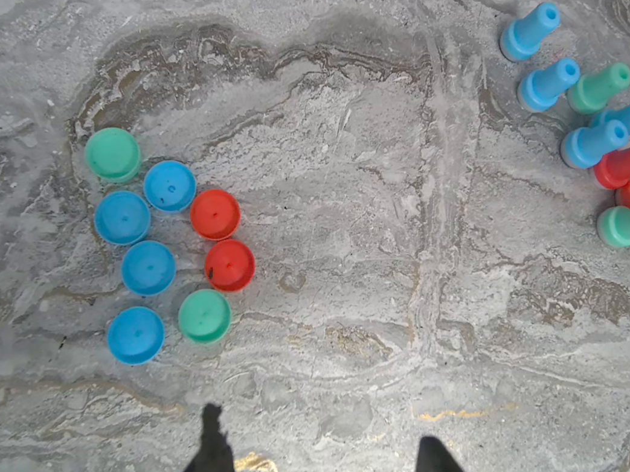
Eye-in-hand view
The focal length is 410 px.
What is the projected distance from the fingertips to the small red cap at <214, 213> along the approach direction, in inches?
5.5 in

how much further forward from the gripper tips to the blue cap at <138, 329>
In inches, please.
3.9 in

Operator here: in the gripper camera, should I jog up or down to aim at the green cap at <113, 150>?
up

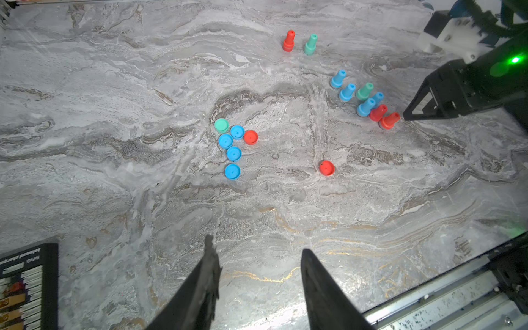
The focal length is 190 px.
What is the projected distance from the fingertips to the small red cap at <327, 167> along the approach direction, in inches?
9.2 in

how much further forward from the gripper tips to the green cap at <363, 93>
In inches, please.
13.7 in

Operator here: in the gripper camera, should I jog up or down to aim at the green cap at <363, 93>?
up

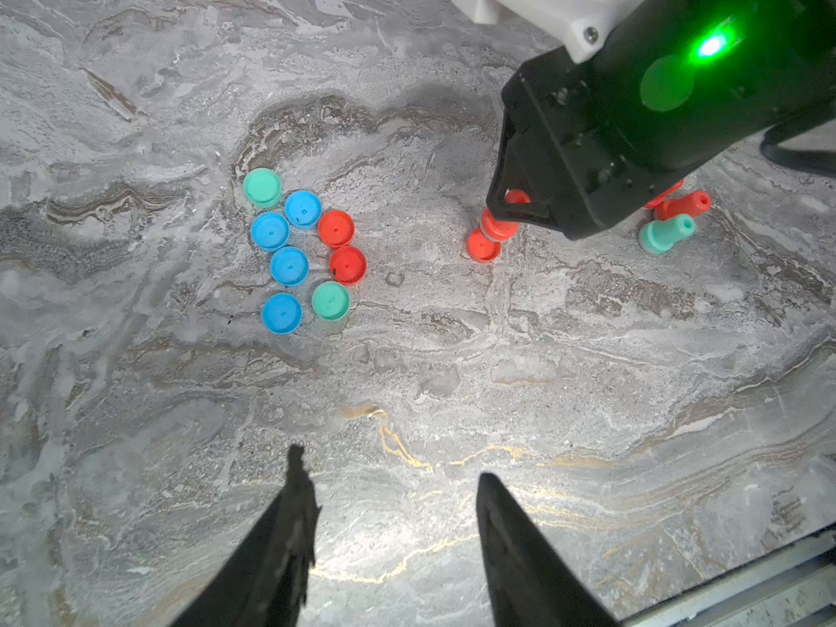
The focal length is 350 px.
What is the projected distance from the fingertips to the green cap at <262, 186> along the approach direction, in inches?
7.9 in

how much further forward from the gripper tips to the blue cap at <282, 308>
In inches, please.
5.8 in

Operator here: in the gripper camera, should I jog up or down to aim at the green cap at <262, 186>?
up

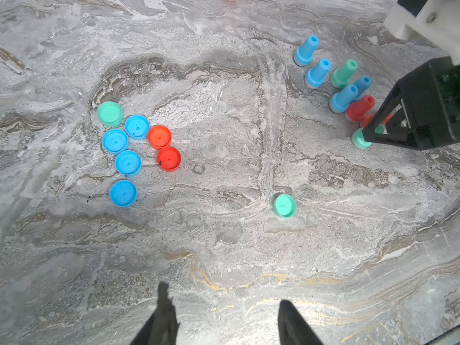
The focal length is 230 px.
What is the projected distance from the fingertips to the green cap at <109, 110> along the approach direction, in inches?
8.0 in

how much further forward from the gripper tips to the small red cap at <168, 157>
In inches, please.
7.0 in

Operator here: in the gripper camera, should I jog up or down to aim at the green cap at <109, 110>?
up

